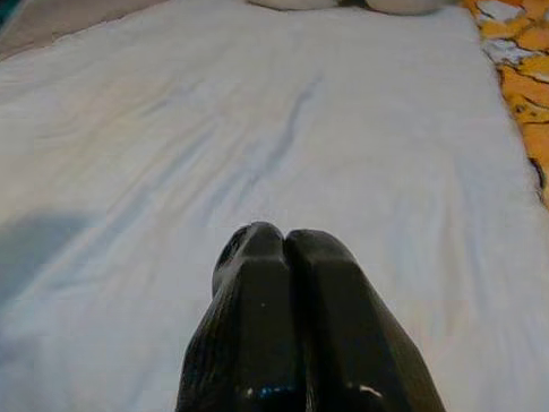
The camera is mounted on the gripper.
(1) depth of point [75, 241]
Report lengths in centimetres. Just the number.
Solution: 36.6
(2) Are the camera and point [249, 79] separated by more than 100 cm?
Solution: nope
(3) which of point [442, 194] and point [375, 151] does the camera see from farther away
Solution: point [375, 151]
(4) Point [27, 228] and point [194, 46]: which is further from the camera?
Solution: point [194, 46]
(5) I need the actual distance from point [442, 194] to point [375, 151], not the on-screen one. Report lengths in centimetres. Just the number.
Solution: 9.7
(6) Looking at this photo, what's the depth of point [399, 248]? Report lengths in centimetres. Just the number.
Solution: 37.7
